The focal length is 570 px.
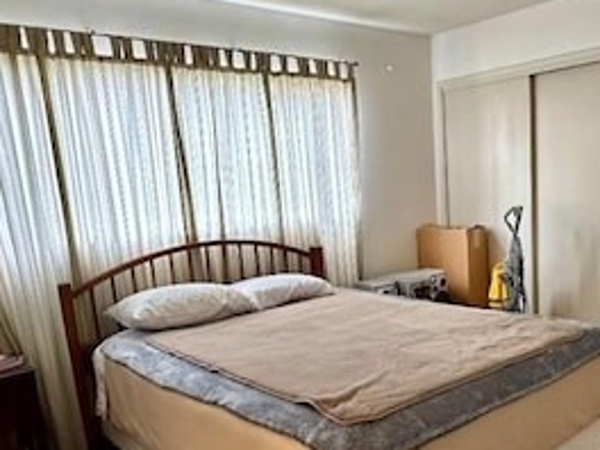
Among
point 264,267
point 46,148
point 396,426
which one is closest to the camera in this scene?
point 396,426

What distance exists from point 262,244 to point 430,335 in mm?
1518

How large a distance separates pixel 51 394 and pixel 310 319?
130 cm

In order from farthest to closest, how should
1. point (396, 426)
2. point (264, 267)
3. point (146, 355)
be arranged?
point (264, 267)
point (146, 355)
point (396, 426)

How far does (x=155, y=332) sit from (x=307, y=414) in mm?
1373

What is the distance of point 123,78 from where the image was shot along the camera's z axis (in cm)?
319

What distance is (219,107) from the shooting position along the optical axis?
11.3 ft

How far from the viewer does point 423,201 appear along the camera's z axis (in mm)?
4493

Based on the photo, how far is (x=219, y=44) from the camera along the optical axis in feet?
11.6

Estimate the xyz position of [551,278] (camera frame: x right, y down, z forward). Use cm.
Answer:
(181, 40, 383)

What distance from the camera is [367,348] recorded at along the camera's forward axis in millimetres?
2207

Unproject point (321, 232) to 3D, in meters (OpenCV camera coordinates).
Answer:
(0.18, 0.09, 3.89)

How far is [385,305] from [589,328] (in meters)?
1.07

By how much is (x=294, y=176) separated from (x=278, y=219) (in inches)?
11.8

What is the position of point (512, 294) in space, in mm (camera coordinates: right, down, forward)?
(1454, 487, 3644)

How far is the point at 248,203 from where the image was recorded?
3565 millimetres

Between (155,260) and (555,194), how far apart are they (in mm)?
2618

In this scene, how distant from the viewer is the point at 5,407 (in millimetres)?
2500

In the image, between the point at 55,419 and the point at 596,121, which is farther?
the point at 596,121

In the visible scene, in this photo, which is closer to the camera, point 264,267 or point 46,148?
point 46,148

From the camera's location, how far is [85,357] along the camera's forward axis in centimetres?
297

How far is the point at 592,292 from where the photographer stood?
3581 mm

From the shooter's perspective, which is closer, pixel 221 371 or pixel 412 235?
pixel 221 371
